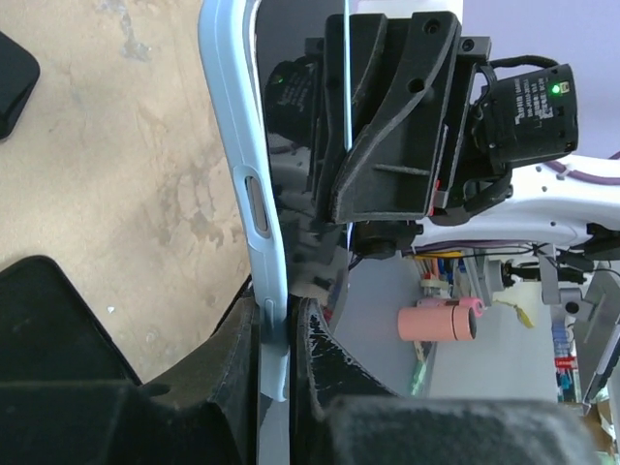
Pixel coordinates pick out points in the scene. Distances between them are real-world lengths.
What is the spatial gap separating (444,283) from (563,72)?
78.5 centimetres

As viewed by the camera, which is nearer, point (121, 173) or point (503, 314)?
point (121, 173)

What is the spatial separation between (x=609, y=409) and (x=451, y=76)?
10.323 ft

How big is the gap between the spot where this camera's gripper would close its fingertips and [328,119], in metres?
0.07

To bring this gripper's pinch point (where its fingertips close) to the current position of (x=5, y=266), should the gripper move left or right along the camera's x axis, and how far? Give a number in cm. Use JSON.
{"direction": "left", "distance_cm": 18.5}

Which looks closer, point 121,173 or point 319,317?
point 319,317

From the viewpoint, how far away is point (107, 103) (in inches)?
13.25

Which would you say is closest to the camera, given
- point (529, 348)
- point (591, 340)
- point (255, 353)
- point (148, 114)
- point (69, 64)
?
point (255, 353)

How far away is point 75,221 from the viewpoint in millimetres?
302

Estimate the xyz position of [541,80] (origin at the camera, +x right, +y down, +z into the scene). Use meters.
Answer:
(0.149, -0.098, 0.270)

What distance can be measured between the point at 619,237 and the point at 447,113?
0.33 meters

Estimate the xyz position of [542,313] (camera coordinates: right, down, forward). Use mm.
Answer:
(1494, 519, 2673)

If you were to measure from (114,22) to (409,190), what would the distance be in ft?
0.99

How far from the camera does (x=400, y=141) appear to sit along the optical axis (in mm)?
206

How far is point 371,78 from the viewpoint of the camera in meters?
0.21

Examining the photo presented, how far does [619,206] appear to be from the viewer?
0.38m

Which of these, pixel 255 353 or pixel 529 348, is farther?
pixel 529 348

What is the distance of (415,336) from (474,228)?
40.0 cm

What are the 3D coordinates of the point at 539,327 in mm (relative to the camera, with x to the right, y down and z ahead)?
(1514, 631, 2754)

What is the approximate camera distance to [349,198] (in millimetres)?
167

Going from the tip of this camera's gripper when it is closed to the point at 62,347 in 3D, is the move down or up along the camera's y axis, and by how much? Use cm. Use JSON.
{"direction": "down", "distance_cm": 5.3}

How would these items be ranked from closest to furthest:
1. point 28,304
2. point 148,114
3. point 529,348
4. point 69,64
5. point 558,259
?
point 28,304
point 69,64
point 148,114
point 558,259
point 529,348

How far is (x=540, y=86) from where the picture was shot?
27.0 cm

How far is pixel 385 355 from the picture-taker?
2.434 feet

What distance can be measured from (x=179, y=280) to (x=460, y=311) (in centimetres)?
55.8

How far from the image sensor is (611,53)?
56.9 centimetres

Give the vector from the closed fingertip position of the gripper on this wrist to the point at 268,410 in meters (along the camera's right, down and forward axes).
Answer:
(-0.035, 0.170, 0.308)
